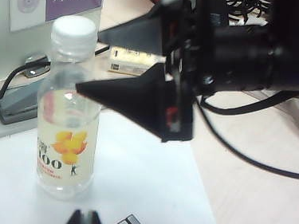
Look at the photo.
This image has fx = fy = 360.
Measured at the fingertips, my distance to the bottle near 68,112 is 25 cm.
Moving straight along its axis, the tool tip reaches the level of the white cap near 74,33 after 22 cm.
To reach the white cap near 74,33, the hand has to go left.
